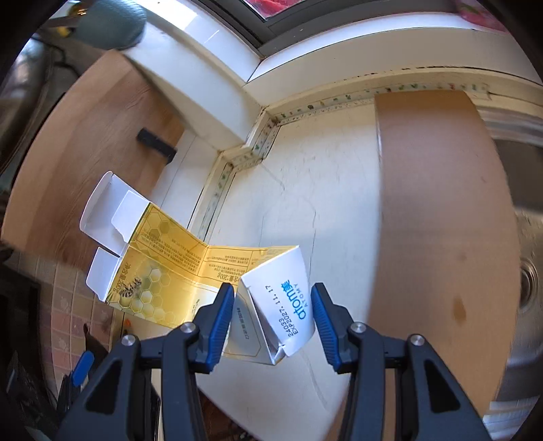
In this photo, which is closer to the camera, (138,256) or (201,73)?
(138,256)

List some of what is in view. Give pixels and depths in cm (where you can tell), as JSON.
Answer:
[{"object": "window sill", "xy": [305, 64]}, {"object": "flattened yellow box", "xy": [190, 267], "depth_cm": 16.2}, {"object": "brown board", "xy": [441, 210], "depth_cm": 15.1}]

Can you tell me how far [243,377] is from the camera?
22.6 cm

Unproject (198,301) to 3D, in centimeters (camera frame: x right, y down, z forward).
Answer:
(-6.0, 5.5, 15.5)

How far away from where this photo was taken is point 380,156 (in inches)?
8.66

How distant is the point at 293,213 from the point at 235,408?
292 millimetres

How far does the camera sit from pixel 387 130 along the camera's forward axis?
220 mm

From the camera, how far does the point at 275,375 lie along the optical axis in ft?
0.665

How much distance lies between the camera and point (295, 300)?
0.104 metres

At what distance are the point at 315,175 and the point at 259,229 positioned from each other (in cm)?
11.4

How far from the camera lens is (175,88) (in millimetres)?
250

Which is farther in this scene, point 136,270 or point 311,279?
point 311,279

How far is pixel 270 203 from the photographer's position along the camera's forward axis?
31.8 cm

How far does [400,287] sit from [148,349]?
19.0 centimetres

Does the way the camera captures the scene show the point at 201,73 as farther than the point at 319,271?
Yes

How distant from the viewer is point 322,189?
26.5 centimetres

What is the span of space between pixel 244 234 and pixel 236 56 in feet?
1.197

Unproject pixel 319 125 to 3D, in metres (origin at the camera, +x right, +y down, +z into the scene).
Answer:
(0.082, -0.186, 0.319)
